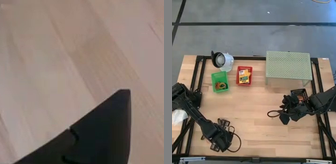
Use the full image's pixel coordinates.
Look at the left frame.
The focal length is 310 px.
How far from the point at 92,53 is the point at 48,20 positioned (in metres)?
0.070

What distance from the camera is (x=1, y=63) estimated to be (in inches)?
14.11

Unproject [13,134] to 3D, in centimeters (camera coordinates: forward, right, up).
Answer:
(32.9, -6.4, -5.0)

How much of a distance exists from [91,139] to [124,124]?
0.063 ft

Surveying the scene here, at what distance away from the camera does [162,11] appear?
0.912 feet

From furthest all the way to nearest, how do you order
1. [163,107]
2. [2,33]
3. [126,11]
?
1. [2,33]
2. [126,11]
3. [163,107]

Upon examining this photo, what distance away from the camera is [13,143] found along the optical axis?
0.326 meters

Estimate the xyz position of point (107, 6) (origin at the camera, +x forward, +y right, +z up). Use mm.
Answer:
(309, 26, 77)

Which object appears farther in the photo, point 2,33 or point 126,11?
point 2,33

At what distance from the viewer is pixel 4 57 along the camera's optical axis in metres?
0.359

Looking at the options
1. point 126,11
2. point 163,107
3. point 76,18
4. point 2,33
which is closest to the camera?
point 163,107

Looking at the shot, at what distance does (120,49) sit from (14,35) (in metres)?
0.130

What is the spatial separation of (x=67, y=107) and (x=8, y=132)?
2.69 inches

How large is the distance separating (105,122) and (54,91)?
0.787 ft

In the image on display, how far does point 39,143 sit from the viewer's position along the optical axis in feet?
1.024

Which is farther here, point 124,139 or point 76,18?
point 76,18

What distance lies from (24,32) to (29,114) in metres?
0.091

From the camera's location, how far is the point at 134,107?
272 mm

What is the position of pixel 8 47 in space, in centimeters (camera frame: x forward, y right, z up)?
(35.9, -7.7, 3.9)

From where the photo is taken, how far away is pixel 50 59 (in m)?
0.328

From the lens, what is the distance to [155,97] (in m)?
0.264

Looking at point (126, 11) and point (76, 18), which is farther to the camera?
point (76, 18)

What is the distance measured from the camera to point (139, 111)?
268mm
